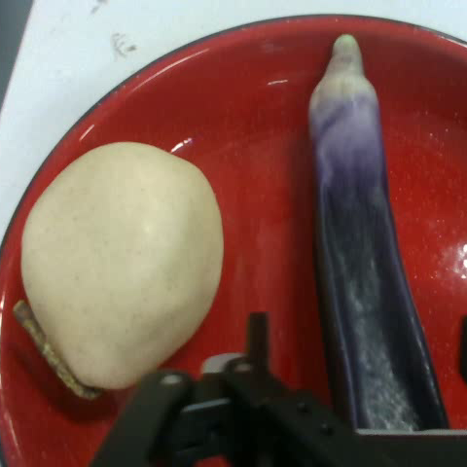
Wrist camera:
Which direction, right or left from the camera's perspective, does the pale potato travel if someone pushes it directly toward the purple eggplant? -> right
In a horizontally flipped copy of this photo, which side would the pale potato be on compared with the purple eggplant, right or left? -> right
